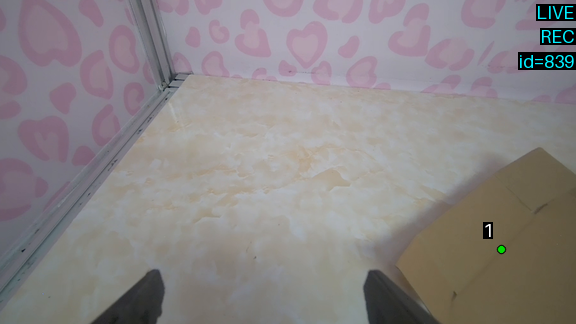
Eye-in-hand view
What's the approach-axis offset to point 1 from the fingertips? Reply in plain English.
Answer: About 8.0 centimeters.
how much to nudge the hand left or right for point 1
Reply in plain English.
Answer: Estimate: 22.4 centimeters to the right.
